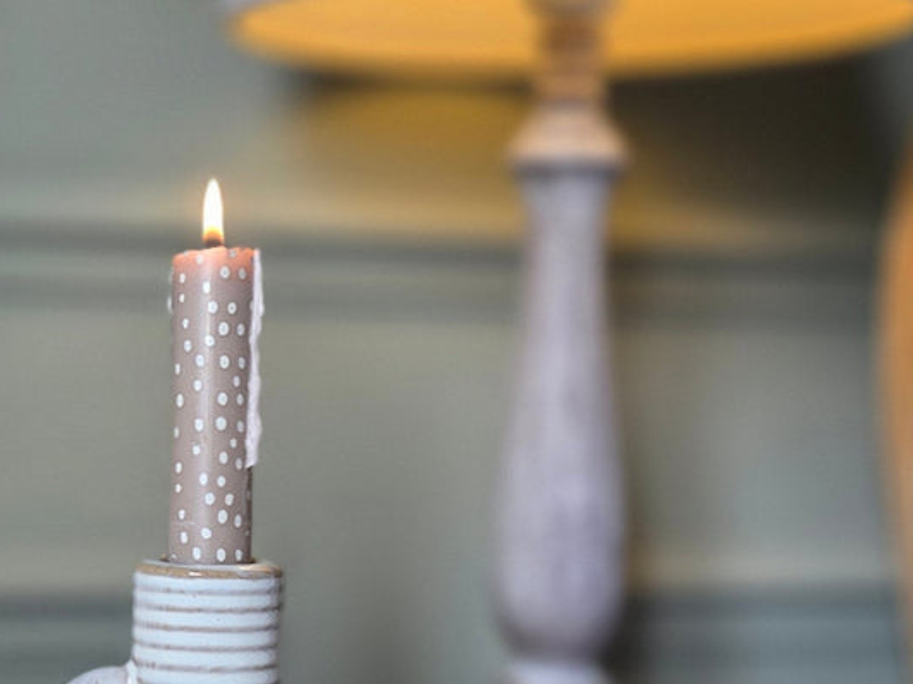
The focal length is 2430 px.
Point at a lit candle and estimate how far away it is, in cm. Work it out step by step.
Position in the image: (214, 394)
Edge pixels: (210, 562), (214, 181)
Span in pixels = sqrt((214 - 210)^2 + (562 - 181)^2) = 381 px
Actual span ≈ 10.2 cm
Distance = focal length * actual span / span in pixels = 2430 * 10.2 / 381 = 65.1 cm
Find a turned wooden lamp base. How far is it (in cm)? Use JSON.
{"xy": [564, 399], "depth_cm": 97.0}
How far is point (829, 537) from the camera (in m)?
1.182
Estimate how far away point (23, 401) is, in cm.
108.0
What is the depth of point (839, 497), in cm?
118.2
